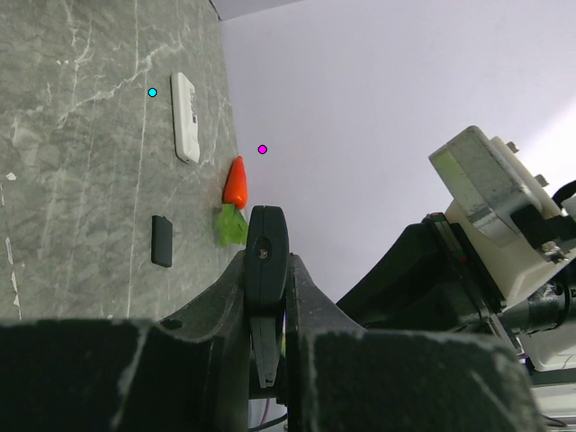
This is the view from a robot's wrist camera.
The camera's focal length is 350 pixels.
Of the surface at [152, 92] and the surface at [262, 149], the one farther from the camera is the surface at [262, 149].
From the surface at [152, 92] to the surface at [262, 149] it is 16.0 in.
